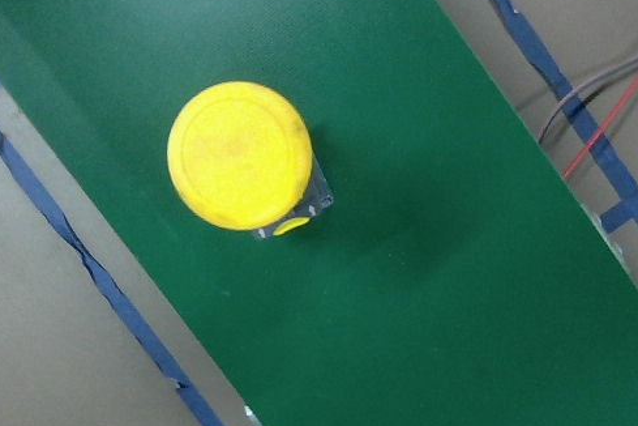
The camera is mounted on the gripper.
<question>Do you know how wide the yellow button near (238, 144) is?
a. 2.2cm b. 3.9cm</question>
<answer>b</answer>
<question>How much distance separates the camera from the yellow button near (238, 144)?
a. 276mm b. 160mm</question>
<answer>b</answer>
